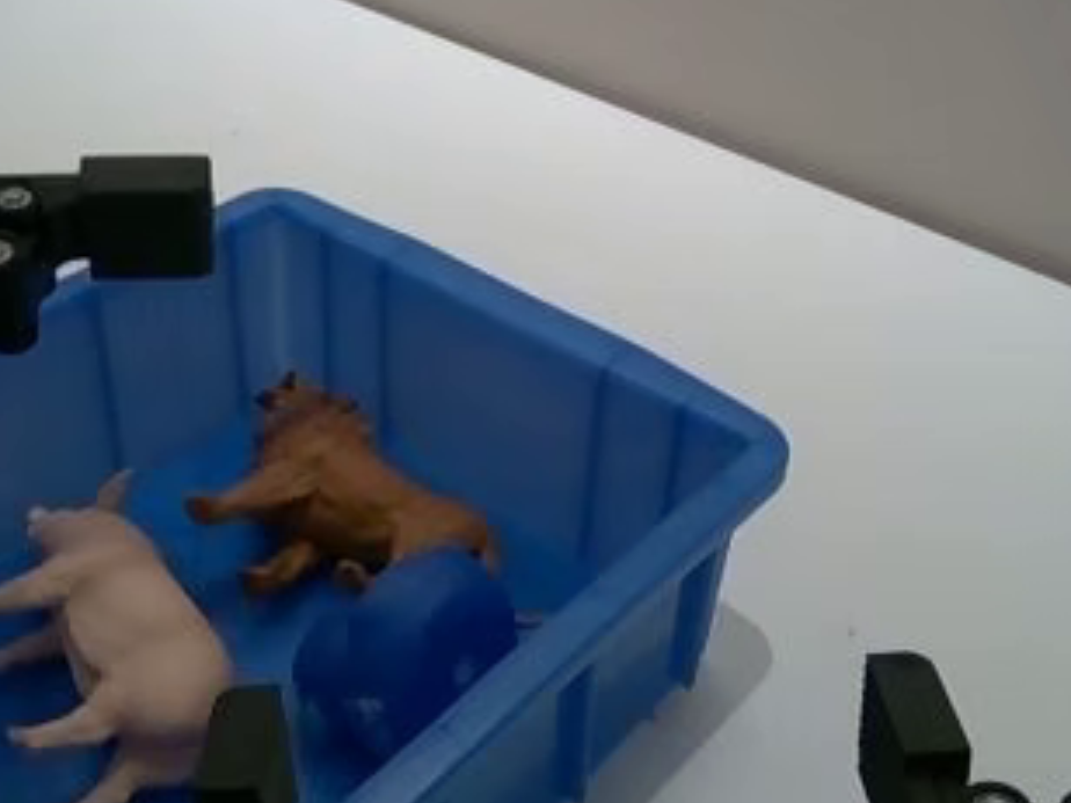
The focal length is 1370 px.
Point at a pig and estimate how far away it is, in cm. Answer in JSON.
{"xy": [151, 669], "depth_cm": 30.4}
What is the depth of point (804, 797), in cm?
32.2
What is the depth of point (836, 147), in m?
0.557
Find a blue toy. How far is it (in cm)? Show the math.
Pixel: (384, 662)
Opposite edges: (319, 721), (486, 569)
Apparent size = √((486 - 319)² + (721 - 569)²) = 226 px
Actual size ≈ 5.1 cm
Depth = focal length × actual size / apparent size = 1370 × 5.1 / 226 = 30.9 cm
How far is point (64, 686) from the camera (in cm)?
33.0
